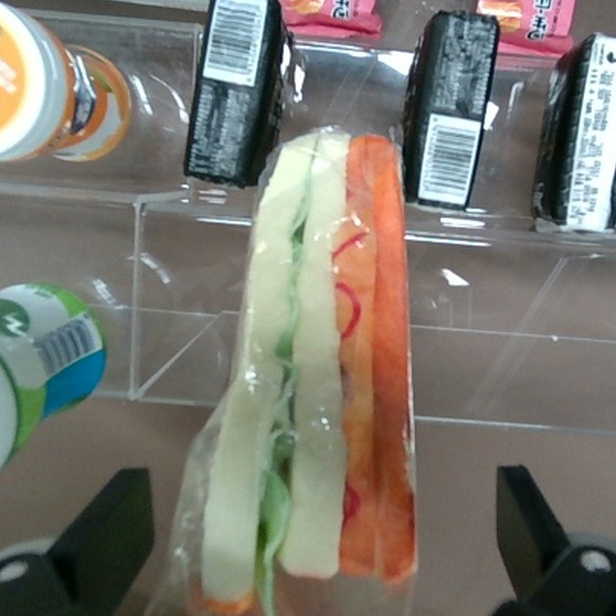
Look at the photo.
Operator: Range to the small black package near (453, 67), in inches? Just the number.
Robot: 8.7
